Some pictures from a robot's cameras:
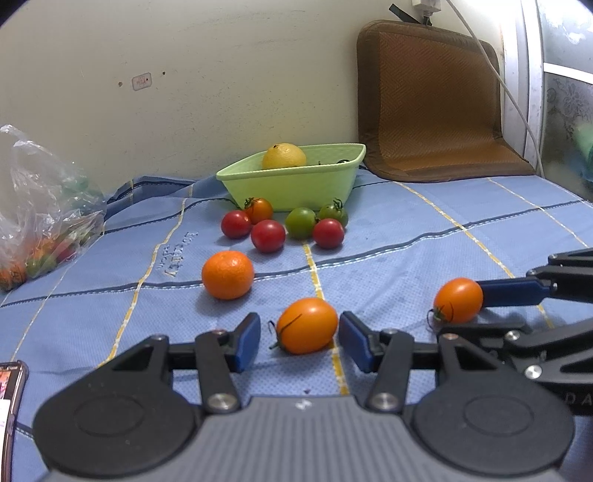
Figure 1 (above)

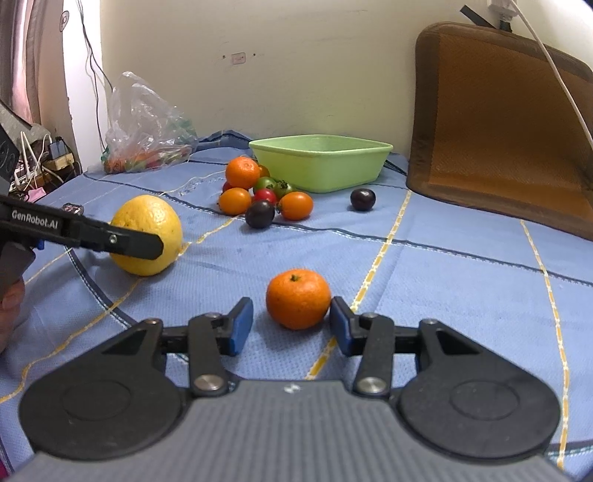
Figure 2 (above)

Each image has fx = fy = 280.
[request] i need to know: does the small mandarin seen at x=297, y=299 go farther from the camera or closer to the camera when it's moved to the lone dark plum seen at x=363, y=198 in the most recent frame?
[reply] farther
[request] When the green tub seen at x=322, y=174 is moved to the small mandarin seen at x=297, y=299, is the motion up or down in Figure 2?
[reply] down
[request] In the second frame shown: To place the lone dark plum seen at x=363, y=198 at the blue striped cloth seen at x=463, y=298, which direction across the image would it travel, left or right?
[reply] right
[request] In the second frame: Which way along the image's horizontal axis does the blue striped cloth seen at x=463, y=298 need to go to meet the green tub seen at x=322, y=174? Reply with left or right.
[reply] left
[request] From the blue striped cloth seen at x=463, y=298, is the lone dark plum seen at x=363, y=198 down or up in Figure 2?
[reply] up
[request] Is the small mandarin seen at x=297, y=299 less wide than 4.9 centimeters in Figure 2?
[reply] yep
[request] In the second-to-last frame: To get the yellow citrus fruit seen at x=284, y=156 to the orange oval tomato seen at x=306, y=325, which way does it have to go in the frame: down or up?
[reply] down
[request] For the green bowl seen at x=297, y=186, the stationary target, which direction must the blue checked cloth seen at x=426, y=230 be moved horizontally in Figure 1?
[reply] left
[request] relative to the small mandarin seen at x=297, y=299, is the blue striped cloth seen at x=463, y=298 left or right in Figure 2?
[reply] right
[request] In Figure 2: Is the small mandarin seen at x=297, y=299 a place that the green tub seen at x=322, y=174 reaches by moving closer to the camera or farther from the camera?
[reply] closer
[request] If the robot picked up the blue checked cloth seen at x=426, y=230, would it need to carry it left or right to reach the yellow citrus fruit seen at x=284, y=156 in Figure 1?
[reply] left
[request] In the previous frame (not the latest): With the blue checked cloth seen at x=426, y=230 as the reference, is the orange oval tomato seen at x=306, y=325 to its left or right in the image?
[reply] left
